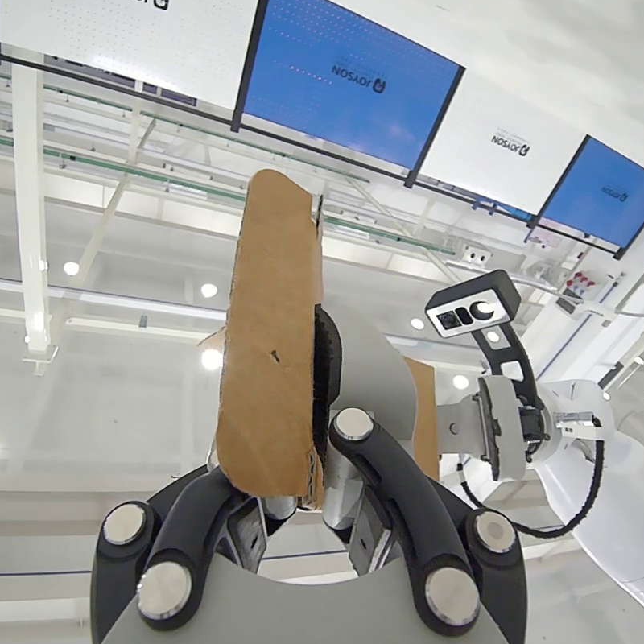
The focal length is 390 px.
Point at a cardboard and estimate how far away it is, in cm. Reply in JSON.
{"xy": [262, 437], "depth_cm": 8.1}
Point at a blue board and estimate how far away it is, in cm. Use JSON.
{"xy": [331, 74], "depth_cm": 210.6}
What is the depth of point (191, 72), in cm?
208.6
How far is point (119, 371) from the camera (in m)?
3.758
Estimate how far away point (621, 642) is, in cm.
312.3
